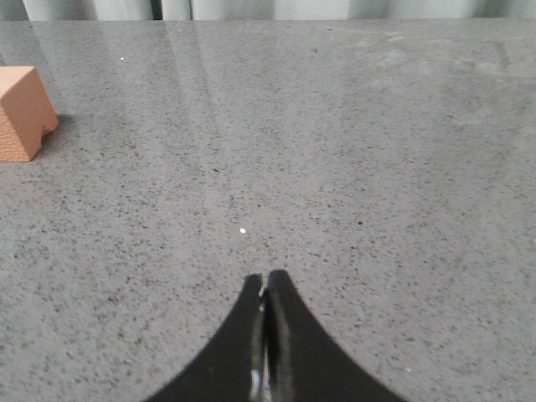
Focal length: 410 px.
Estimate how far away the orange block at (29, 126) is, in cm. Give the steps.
Physical size ≈ 8.1 cm
Edges: (29, 66), (29, 160)
Size in the image = 160 − 66 = 94 px
Depth = focal length × physical size ÷ size in the image = 410 × 8.1 ÷ 94 = 35.3 cm
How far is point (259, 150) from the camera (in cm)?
36.4
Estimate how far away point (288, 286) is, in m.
0.10
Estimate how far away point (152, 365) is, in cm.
21.9
